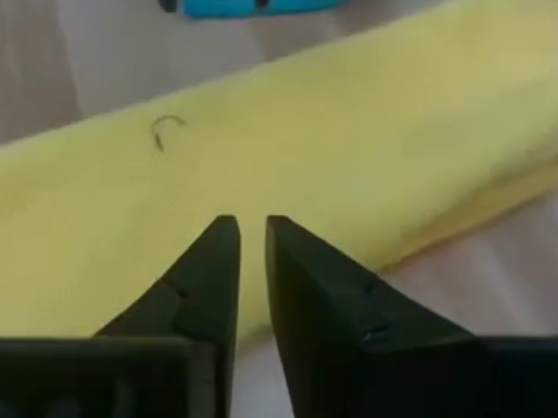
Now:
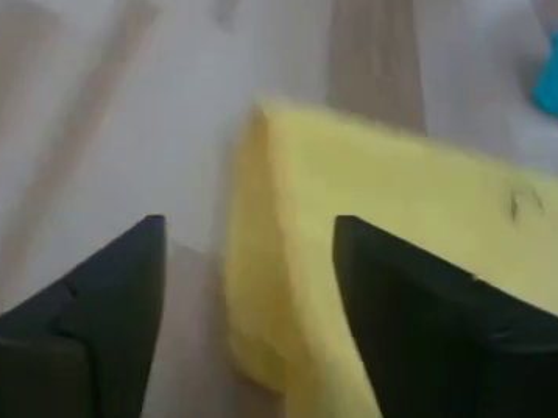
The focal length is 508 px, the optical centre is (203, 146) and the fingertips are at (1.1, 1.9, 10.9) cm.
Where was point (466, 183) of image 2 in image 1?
[112, 141]
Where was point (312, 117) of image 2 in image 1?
out of view
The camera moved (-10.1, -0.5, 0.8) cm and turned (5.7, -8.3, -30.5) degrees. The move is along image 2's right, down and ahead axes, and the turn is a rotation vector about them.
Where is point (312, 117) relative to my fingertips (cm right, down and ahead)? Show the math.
Match in image 1: out of view, so can't triangulate
Depth by eye ≈ 16.0 cm
Right of the camera = (x - centre x) × depth / focal length = (312 - 203) × 16.0 / 508 = 3.4 cm
Down from the camera = (y - centre y) × depth / focal length = (117 - 146) × 16.0 / 508 = -0.9 cm
From the fingertips = (right, down, depth) - fingertips = (3.4, -0.9, 16.0) - (1.1, 1.9, 10.9) = (2.3, -2.8, 5.1) cm
Between the fingers? no
